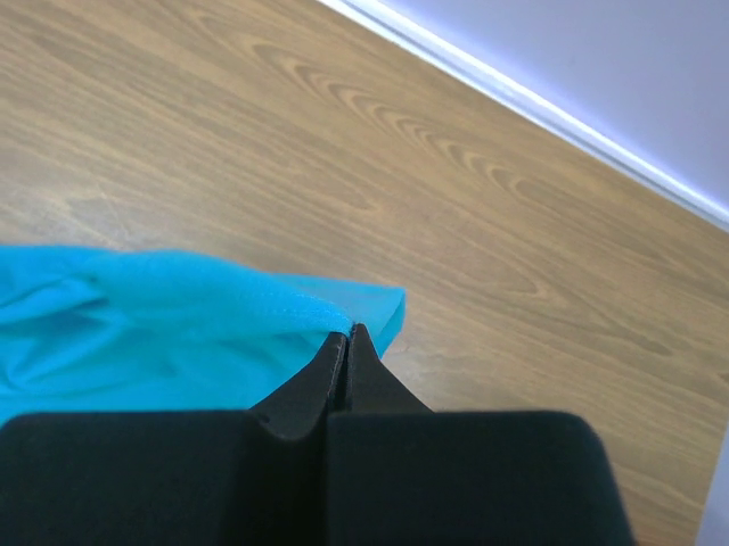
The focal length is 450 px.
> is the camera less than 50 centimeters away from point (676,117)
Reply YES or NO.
YES
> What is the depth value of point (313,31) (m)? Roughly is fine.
0.36 meters
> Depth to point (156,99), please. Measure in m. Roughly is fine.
0.33 meters
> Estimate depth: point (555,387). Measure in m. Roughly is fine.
0.36 meters
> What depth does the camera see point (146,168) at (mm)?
322 millimeters
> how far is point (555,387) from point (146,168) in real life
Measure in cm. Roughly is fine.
36 centimeters
